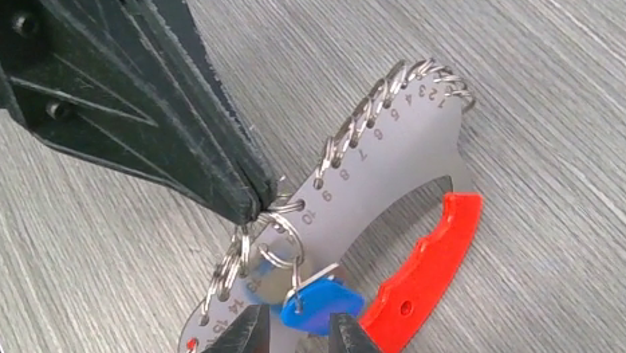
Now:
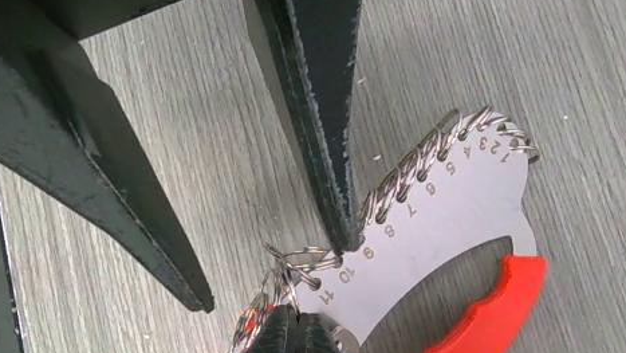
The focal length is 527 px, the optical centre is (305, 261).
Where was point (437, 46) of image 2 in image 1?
[301, 82]
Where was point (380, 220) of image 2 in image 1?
moved
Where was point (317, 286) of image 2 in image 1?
moved
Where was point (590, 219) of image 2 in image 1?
[468, 159]
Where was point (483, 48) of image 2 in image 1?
[336, 70]
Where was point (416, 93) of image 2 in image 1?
[296, 120]
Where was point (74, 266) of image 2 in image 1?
out of view
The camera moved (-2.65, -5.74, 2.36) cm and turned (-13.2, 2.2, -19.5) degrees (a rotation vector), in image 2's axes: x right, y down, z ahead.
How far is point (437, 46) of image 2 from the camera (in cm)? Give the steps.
Match in image 1: (301, 82)
Lens distortion: small
Without the rotation = (301, 82) rotated by (13.2, -2.2, 19.5) degrees = (368, -58)
Shift in y = -58 - 46 = -104 px
Pixels from centre = -58 - 261 = -319 px
Depth = (focal length × move down - pixels from centre × move ahead) / shift = (527 × (-5.74) - (-319) × 2.36) / (-104) = (-3024.98 - (-752.84)) / (-104) = -2272.14 / (-104) = 21.8 cm
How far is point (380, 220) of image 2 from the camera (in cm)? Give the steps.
Match in image 1: it moved, so can't triangulate
Depth by eye ≈ 17.3 cm
